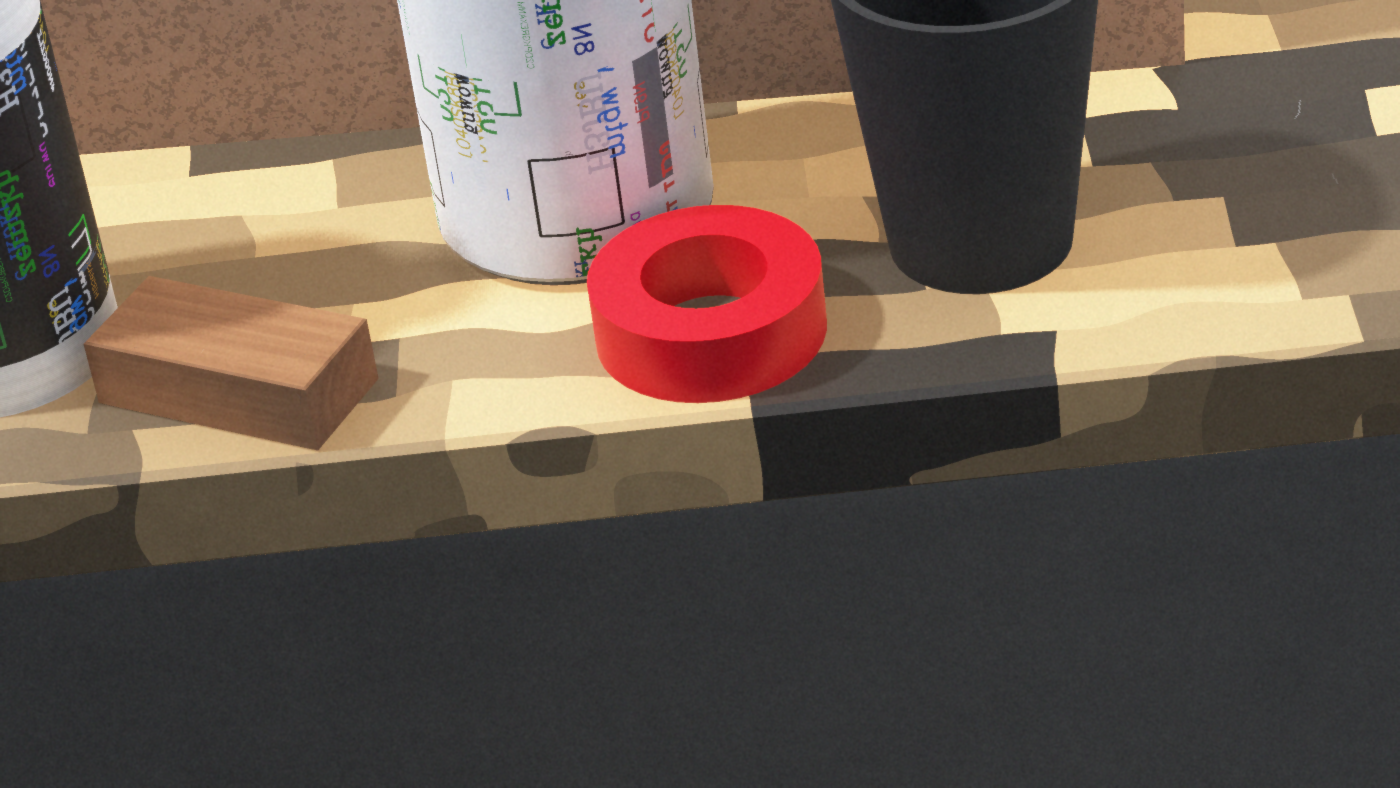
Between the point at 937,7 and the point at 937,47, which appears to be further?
the point at 937,7

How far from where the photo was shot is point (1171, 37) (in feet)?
3.043

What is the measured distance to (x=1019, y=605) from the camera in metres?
1.727

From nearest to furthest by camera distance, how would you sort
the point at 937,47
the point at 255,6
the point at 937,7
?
the point at 937,47
the point at 937,7
the point at 255,6

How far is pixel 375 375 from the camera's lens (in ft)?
2.793

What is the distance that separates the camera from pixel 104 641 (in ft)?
5.836

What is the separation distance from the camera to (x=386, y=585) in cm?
179.2

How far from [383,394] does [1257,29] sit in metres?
0.273

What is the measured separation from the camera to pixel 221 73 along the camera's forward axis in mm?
938

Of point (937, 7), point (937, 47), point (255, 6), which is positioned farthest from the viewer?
point (255, 6)

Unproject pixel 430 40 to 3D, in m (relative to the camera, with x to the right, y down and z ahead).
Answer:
(-0.067, -0.088, 0.843)

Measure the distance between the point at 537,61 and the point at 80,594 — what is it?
1039 mm

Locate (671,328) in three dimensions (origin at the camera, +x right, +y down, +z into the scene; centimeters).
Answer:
(-0.7, -1.6, 82.6)

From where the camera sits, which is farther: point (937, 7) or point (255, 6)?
point (255, 6)

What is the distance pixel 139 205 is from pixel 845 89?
197 millimetres

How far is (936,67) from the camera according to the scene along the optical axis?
2.648 ft

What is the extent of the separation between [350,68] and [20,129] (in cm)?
13.7

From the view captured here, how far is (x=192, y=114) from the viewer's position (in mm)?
946

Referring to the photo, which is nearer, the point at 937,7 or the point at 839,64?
the point at 937,7

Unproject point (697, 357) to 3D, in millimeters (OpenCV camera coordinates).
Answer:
(-1, -9, 824)

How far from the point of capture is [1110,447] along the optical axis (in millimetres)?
839

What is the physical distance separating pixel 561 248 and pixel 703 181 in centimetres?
4.5
